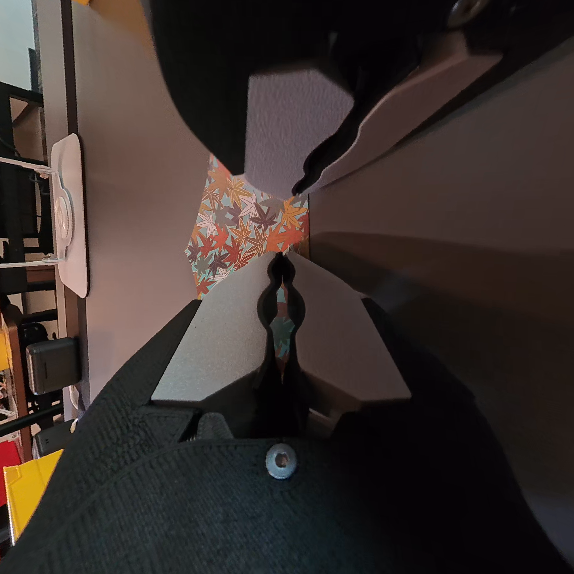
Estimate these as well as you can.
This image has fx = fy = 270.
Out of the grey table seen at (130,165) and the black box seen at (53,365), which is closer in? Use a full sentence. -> In the comparison between the grey table seen at (130,165) and the black box seen at (53,365), the closer to the camera is the grey table.
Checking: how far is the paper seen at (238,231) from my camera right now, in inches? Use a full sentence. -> From where the picture was taken, the paper seen at (238,231) is about 6.6 in away.
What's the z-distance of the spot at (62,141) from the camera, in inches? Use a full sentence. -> The spot at (62,141) appears at a camera distance of 15.1 in.
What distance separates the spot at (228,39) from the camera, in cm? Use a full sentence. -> Looking through the camera, the spot at (228,39) is about 3.7 cm away.
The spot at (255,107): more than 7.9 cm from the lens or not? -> no
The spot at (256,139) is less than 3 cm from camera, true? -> no
